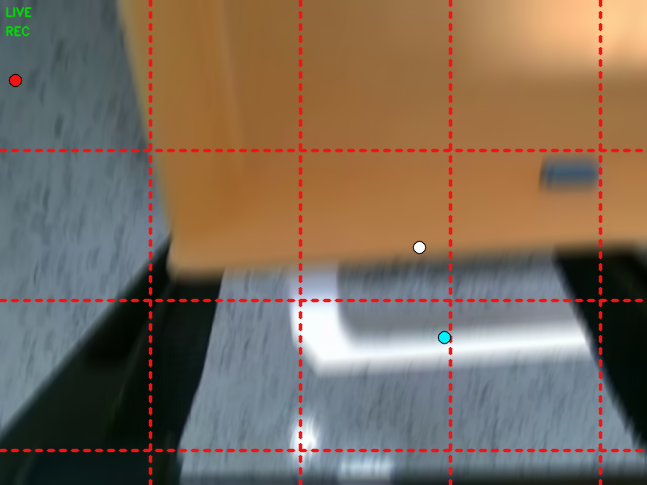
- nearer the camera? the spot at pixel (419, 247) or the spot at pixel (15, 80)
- the spot at pixel (419, 247)
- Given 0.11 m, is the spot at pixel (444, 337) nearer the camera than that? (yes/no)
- no
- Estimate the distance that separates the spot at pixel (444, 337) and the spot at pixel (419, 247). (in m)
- 0.087 m
